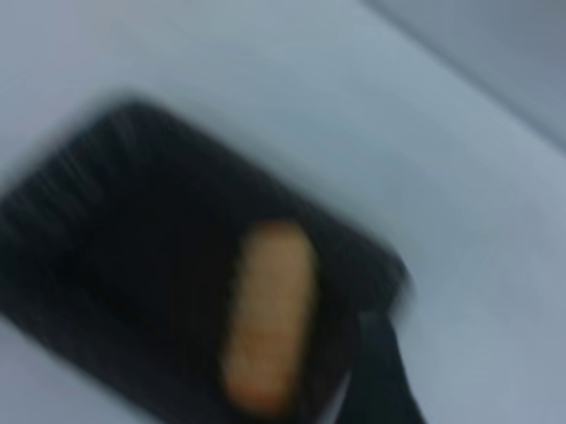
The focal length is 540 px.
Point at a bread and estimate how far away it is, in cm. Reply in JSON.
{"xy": [276, 291], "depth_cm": 38.8}
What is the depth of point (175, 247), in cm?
47.1
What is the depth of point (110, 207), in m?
0.479
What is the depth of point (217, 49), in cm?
55.9
